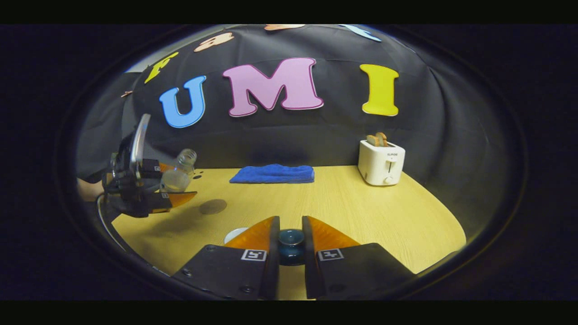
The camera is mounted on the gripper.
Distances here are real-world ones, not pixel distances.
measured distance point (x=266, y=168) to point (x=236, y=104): 34.0 centimeters
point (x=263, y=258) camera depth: 6.3 centimeters
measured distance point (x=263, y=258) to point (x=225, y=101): 63.2 centimeters
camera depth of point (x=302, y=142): 59.2 centimeters
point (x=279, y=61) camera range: 42.1 centimeters
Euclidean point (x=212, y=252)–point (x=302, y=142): 56.6 centimeters
